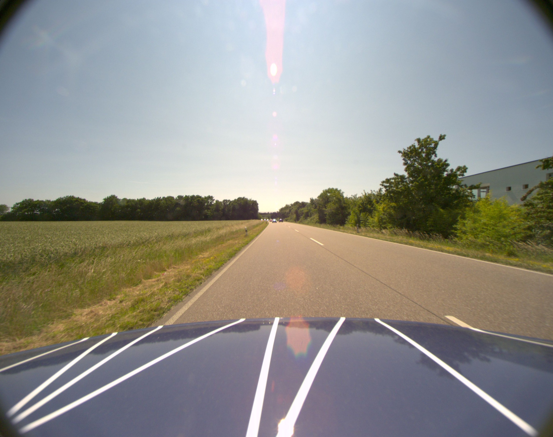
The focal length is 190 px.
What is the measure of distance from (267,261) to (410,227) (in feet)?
48.0

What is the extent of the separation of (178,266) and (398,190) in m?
17.6

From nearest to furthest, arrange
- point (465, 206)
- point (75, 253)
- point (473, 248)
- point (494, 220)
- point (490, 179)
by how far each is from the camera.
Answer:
point (75, 253) < point (473, 248) < point (494, 220) < point (465, 206) < point (490, 179)

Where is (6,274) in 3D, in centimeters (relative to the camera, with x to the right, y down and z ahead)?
(-787, 155, 565)

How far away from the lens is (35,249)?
828cm

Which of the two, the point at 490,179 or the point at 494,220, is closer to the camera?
the point at 494,220

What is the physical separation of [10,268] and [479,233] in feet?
64.7

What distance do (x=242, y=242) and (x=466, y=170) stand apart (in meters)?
18.7

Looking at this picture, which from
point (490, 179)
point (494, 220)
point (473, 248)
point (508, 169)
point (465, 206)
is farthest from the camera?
point (490, 179)

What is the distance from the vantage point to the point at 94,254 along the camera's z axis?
838 centimetres

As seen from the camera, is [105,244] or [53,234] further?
[53,234]

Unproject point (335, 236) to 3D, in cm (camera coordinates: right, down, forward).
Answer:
(482, 134, 1626)

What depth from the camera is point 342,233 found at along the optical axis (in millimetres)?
19051

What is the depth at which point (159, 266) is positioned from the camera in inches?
273

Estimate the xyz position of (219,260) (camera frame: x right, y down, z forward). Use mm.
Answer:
(-2336, 1586, 7782)

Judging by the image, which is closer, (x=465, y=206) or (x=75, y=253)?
(x=75, y=253)

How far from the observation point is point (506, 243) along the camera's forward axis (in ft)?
28.3

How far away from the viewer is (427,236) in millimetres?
14267

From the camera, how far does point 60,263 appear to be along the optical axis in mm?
6865

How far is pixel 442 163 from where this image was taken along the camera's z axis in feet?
49.1

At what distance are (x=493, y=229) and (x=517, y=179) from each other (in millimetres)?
21275

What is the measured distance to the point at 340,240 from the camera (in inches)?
529

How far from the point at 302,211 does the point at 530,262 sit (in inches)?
2501
